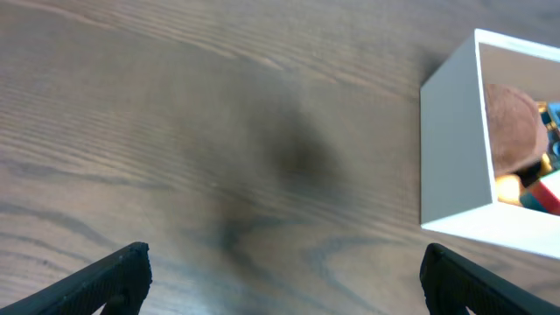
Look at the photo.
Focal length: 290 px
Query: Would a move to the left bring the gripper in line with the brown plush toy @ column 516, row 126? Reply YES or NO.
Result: NO
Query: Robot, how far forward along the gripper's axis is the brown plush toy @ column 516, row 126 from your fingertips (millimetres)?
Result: 183 mm
